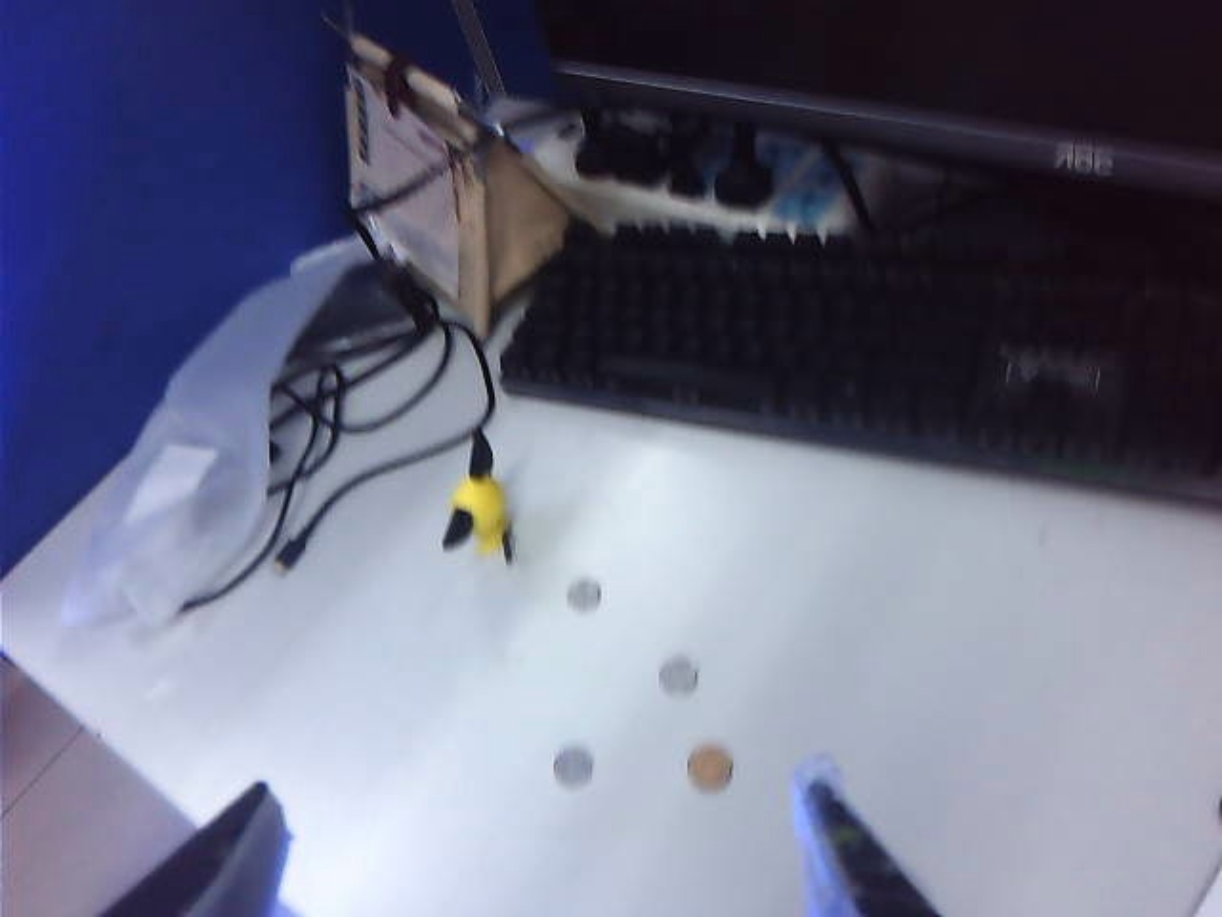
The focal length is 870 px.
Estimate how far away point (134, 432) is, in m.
0.621
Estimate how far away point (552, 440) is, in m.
0.537
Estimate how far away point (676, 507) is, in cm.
48.6
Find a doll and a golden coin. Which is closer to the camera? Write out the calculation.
Doll: pixel (480, 512), depth ≈ 46.2 cm
Golden coin: pixel (713, 768), depth ≈ 39.5 cm
Compare the depths: 39.5 < 46.2
Closer: golden coin
